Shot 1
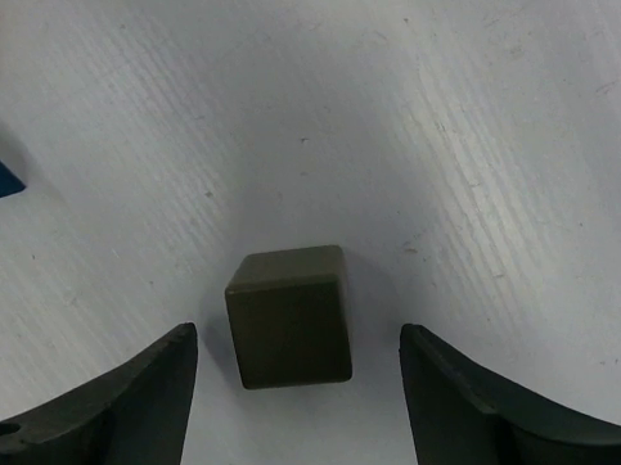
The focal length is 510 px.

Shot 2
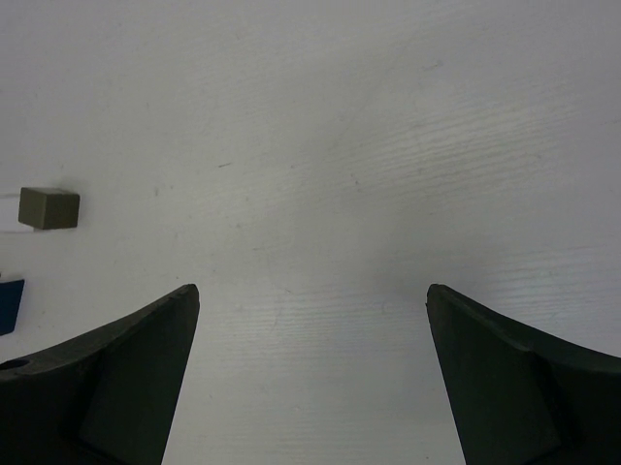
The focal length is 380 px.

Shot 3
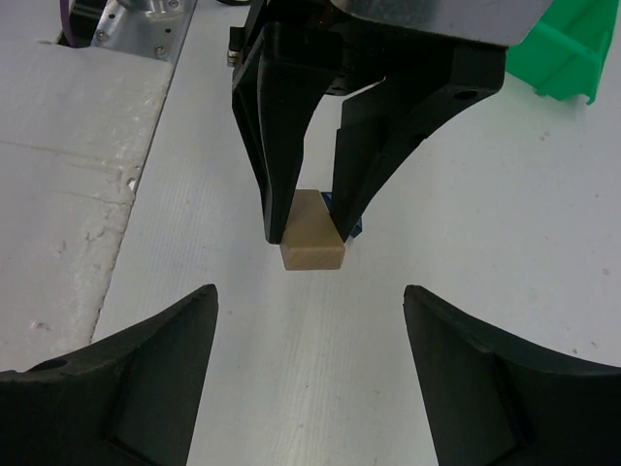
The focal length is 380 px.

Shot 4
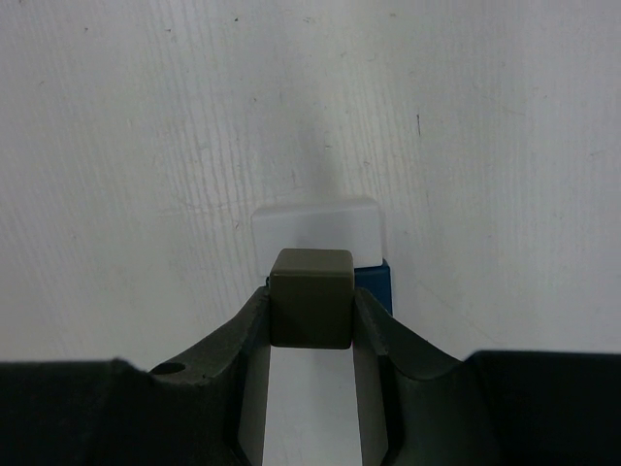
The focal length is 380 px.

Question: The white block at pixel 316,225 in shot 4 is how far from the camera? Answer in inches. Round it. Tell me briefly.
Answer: Around 7 in.

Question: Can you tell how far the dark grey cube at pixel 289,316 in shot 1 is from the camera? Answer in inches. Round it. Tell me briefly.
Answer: Roughly 5 in.

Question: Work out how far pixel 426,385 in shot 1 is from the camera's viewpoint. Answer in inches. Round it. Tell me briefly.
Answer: It's about 5 in away.

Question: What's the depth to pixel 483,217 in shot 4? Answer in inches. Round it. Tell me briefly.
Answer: About 7 in.

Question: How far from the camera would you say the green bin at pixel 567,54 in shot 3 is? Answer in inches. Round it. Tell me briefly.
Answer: I'd estimate 17 in.

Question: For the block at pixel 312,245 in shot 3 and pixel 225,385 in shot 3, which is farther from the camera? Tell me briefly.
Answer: It's pixel 225,385 in shot 3.

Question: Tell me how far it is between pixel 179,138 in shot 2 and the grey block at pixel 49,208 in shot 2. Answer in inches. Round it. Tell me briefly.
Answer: Around 5 in, point to point.

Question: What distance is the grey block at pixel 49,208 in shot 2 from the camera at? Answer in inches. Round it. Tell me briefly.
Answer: 11 in.

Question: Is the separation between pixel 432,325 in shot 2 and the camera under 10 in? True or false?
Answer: true

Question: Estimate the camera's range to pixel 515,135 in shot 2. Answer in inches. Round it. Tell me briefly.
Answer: Around 8 in.

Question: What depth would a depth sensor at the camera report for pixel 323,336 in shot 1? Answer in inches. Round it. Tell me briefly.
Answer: 5 in or so.

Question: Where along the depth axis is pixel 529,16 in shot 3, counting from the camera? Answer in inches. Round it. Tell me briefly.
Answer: It's about 4 in away.

